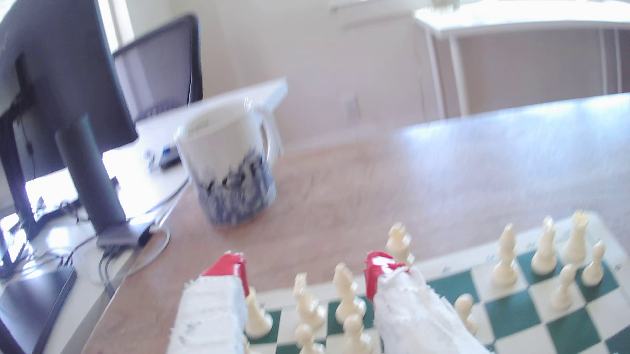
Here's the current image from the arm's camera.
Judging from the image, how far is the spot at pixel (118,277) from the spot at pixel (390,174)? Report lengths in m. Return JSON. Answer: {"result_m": 0.352}
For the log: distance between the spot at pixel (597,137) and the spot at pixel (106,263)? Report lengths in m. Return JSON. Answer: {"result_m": 0.662}
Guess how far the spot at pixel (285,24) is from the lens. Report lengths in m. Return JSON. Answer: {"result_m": 2.143}
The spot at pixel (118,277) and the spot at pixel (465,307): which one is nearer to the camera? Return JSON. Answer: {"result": "spot at pixel (465,307)"}
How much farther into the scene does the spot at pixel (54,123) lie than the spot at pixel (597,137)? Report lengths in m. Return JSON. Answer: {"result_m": 0.067}
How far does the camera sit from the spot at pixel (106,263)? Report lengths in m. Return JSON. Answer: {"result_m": 0.441}
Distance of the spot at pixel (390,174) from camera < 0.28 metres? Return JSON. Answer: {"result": false}
